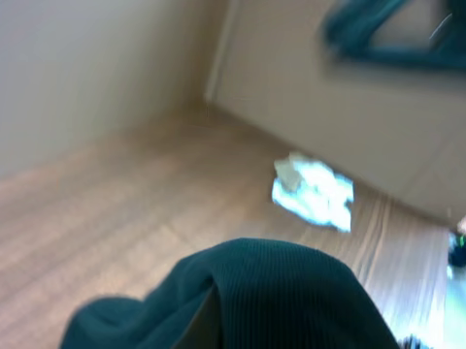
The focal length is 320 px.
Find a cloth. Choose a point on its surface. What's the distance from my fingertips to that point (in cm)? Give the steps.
Where the fingertips would meet: pixel (240, 286), depth ≈ 9.5 cm
Cloth: pixel (313, 192), depth ≈ 70.1 cm
Ahead = object depth − fingertip depth = 70.1 − 9.5 = 60.6 cm
Right of the fingertips ≈ 15.6 cm
Down from the fingertips ≈ 0.5 cm
Total distance = √(ahead² + right² + down²) = √(60.6² + 15.6² + 0.5²) = 62.6 cm
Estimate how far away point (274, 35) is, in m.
0.833
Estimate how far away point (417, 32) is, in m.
0.665
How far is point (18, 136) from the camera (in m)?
0.568
